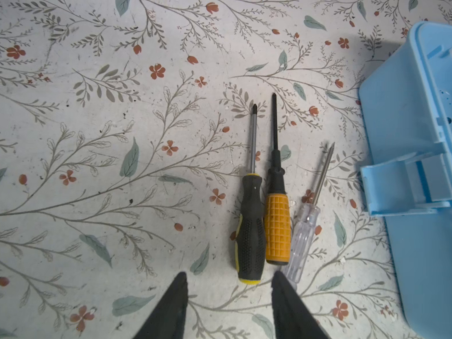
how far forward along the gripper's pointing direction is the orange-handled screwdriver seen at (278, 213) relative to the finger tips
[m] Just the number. 0.073
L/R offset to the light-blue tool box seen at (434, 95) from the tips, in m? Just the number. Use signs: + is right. +0.165
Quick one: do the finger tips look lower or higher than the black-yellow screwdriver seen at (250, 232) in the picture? Lower.
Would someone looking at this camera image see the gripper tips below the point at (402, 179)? Yes.
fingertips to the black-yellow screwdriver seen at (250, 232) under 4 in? Yes.
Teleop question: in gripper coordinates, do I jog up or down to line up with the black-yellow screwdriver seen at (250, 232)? down
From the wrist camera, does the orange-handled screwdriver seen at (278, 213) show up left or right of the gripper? right
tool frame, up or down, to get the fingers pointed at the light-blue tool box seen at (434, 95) up
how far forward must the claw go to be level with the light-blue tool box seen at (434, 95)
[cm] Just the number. 10.0
